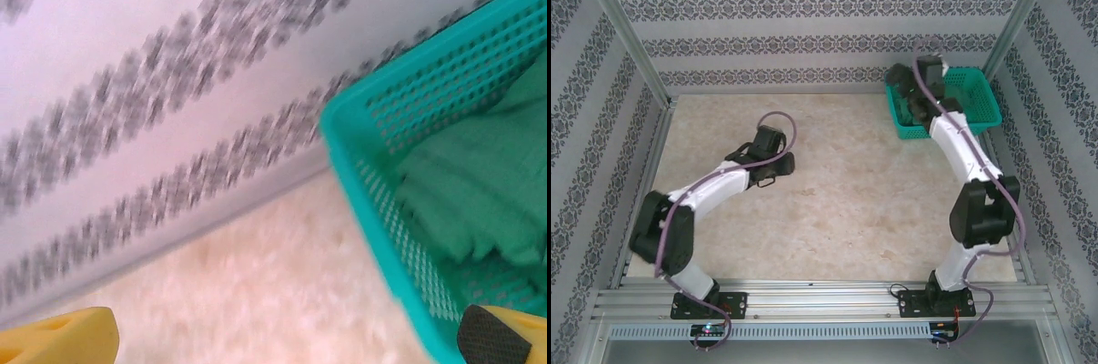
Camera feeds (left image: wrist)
Straight-line range from the fingertips to the long pants at (492,186): 210 mm.
